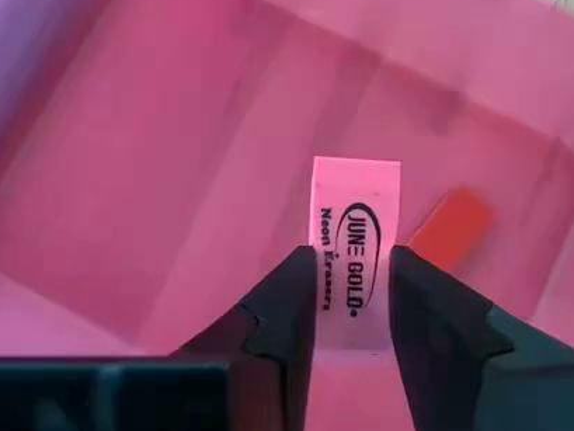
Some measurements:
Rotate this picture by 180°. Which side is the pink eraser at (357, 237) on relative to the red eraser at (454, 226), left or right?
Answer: right
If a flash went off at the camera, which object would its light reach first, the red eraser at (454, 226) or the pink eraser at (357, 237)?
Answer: the pink eraser
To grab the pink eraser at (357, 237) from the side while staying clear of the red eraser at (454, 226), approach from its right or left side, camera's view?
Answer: left
